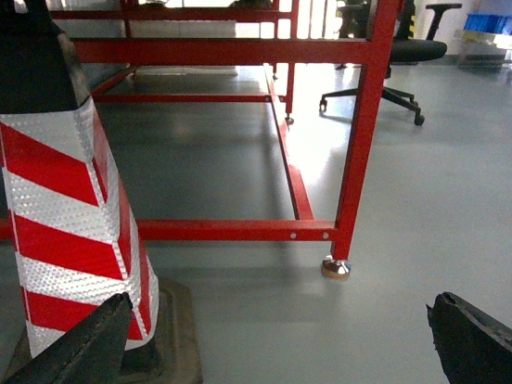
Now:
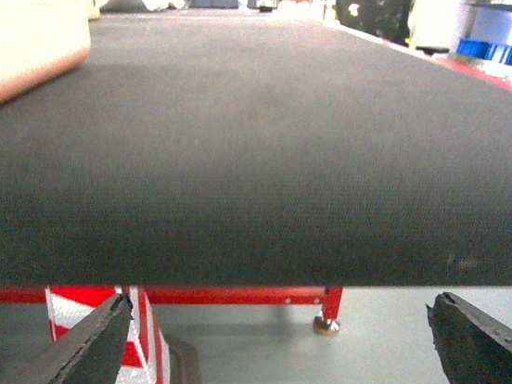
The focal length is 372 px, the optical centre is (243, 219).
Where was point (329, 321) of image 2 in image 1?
[339, 262]
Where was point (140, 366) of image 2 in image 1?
[121, 279]
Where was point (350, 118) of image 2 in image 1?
out of view
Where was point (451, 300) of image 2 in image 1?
on the gripper
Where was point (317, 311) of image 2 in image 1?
[324, 256]
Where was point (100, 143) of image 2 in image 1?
out of view
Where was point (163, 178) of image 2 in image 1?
out of view
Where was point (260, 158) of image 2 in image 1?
out of view
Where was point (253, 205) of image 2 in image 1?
out of view
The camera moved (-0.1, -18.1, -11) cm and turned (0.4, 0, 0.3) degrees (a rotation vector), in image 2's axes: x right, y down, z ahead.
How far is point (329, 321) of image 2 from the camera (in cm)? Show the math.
Same point in image 1: (339, 262)
Lens distortion: small
Corrected for the turn = (339, 262) rotated by (-0.4, 0, -0.3) degrees = (339, 264)
Shift in y = 264 - 321 = -57 px
Pixels from centre = 264 - 219 = 45 px
Depth = (focal length * move down - pixels from centre * move ahead) / shift = (372 * (-18.1) - 45 * (-11)) / (-57) = (-6733.2 - (-495)) / (-57) = -6238.2 / (-57) = 109.4 cm
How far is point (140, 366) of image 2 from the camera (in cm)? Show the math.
Same point in image 1: (121, 279)
Lens distortion: small
Corrected for the turn = (121, 279) rotated by (-0.4, 0, -0.3) degrees = (121, 282)
Shift in y = 282 - 366 = -84 px
Pixels from centre = 282 - 219 = 63 px
Depth = (focal length * move down - pixels from centre * move ahead) / shift = (372 * (-18.1) - 63 * (-11)) / (-84) = (-6733.2 - (-693)) / (-84) = -6040.2 / (-84) = 71.9 cm
